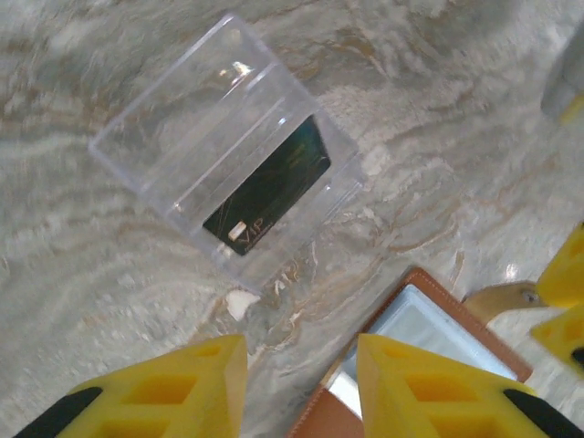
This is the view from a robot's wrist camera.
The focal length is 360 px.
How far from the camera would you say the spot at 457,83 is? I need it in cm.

25.9

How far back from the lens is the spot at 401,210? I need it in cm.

24.7

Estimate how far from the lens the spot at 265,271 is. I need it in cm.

23.8

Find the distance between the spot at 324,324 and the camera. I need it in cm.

23.6

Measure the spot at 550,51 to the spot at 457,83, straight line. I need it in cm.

7.8

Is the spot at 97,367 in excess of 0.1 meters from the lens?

yes

